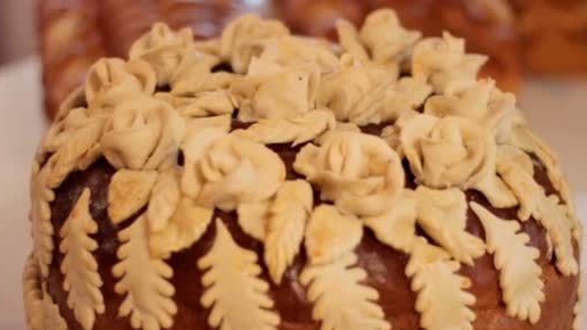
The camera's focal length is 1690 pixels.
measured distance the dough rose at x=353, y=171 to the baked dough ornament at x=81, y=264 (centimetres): 13.1
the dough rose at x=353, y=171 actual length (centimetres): 4.8
